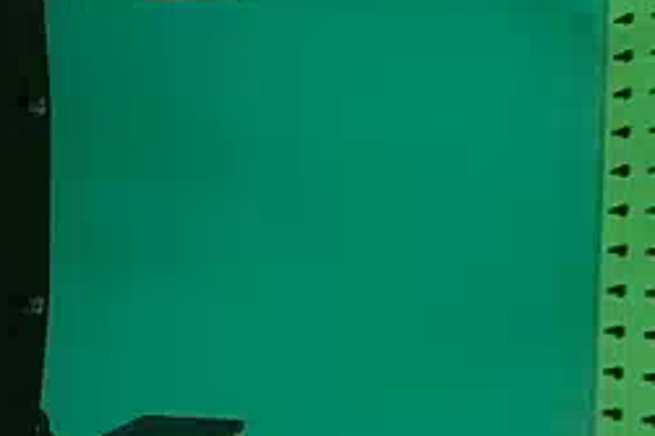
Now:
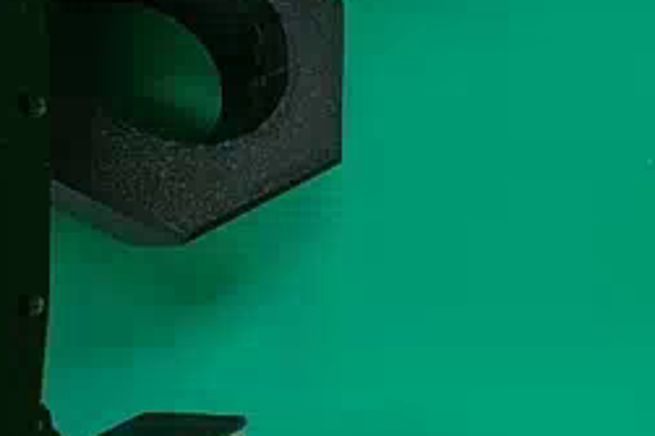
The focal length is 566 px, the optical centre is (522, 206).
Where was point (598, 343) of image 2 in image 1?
[375, 388]
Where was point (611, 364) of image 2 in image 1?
[388, 407]
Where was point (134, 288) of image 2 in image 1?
out of view
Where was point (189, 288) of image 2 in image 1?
out of view
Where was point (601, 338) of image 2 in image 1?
[378, 383]
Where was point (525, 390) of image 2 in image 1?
out of view
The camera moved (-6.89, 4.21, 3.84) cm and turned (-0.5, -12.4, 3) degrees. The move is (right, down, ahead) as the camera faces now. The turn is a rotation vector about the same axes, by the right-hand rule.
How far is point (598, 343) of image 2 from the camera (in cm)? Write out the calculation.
Same point in image 1: (375, 388)
Lens distortion: small
Without the rotation = (375, 388) rotated by (0.5, 12.4, -3) degrees = (510, 381)
Disparity in x = 510 − 598 = -88 px
Pixels from centre = 510 − 522 = -12 px
Depth = (focal length × move right − pixels from centre × move ahead) / disparity = (566 × (-6.89) − (-12) × 3.84) / (-88) = (-3899.74 − (-46.08)) / (-88) = -3853.66 / (-88) = 43.8 cm
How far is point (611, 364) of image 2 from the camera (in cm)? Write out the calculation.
Same point in image 1: (388, 407)
Lens distortion: small
Without the rotation = (388, 407) rotated by (0.5, 12.4, -3) degrees = (523, 400)
Disparity in x = 523 − 611 = -88 px
Pixels from centre = 523 − 522 = 1 px
Depth = (focal length × move right − pixels from centre × move ahead) / disparity = (566 × (-6.89) − 1 × 3.84) / (-88) = (-3899.74 − 3.84) / (-88) = -3903.58 / (-88) = 44.4 cm
